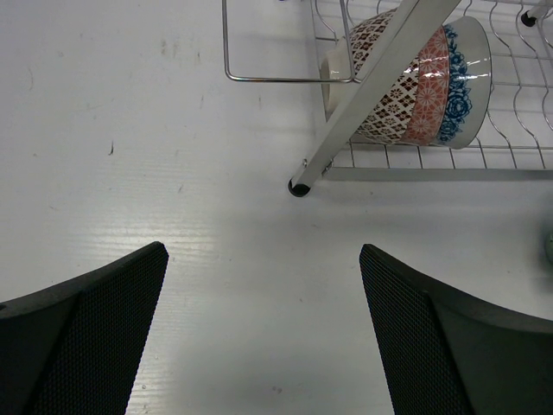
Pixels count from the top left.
The camera sees the spot at (484, 197) at a depth of 40.2 cm.
Of the spot at (366, 105) and the spot at (79, 195), the more remote from the camera is the spot at (79, 195).
Of the spot at (279, 129) and the spot at (275, 399), the more remote from the camera is the spot at (279, 129).
The spot at (104, 309) is at a depth of 9.7 cm.
